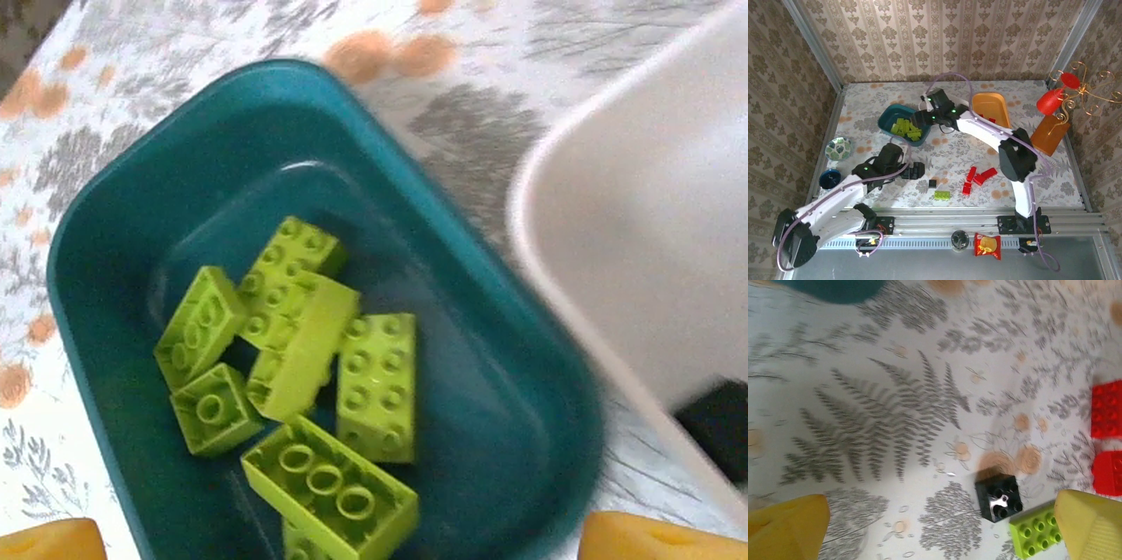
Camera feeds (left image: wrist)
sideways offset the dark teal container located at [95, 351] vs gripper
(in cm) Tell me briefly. Looks like 10.8 cm left.
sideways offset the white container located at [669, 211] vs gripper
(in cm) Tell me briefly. Looks like 14.3 cm right.
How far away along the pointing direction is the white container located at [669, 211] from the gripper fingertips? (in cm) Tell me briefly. The white container located at [669, 211]: 16.2 cm.
